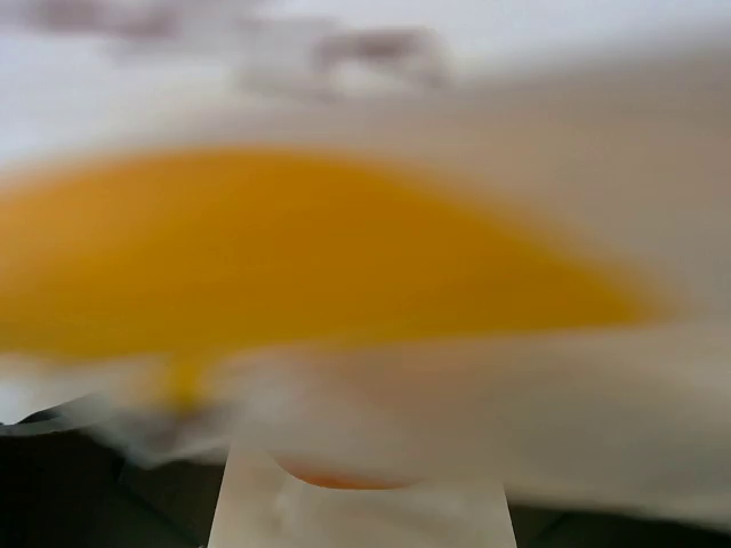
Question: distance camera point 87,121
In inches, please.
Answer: 10.4

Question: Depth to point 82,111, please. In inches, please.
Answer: 10.4

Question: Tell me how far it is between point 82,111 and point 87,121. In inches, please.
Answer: 0.3

